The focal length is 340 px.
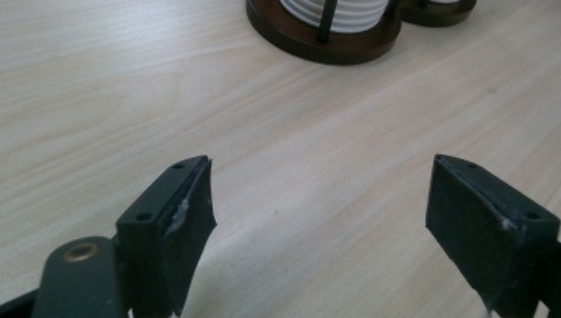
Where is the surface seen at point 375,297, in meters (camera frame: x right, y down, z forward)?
(0.036, 0.052, 0.126)

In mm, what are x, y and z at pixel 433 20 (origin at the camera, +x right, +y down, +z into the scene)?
(116, -104, 247)

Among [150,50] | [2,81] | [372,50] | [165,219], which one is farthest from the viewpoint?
[372,50]

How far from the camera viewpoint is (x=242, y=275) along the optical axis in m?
0.123

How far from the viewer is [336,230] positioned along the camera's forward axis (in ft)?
0.460

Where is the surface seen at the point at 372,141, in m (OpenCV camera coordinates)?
(0.048, -0.009, 0.173)

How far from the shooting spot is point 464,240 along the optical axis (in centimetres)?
8.0

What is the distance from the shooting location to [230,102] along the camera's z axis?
17.1cm

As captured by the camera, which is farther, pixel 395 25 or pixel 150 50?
pixel 395 25

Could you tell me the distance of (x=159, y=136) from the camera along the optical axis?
0.497 feet

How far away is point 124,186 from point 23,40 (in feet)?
0.346

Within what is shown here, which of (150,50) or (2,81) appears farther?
(150,50)

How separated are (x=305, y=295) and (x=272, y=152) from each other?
65 millimetres

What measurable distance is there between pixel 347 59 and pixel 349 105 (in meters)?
0.035

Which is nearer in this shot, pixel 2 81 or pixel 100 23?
pixel 2 81

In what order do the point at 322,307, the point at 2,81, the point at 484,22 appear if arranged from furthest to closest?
1. the point at 484,22
2. the point at 2,81
3. the point at 322,307

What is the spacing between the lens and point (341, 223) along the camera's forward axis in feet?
0.468

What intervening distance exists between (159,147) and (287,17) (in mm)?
116

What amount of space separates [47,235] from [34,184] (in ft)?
0.075

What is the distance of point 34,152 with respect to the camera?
0.449 feet

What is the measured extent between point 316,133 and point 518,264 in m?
0.113

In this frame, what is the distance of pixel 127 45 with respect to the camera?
18.3 centimetres

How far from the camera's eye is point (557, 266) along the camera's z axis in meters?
0.063
